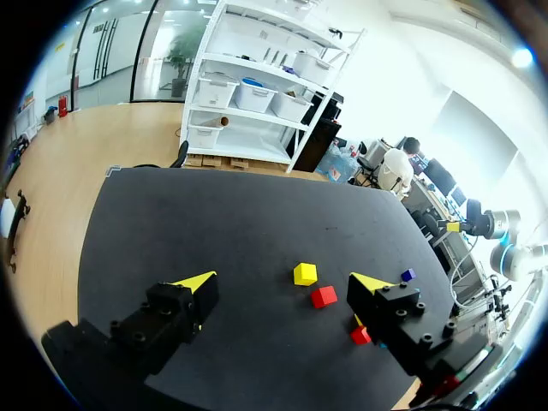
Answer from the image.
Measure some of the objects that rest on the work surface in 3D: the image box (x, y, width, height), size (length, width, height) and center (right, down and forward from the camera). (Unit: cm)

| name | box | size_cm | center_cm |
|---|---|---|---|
| red cube | [312, 286, 25, 22] | [3.2, 3.2, 2.9] | [8.4, 16.1, 27.7] |
| yellow cube | [294, 263, 24, 23] | [3.3, 3.2, 2.9] | [5.1, 12.4, 29.6] |

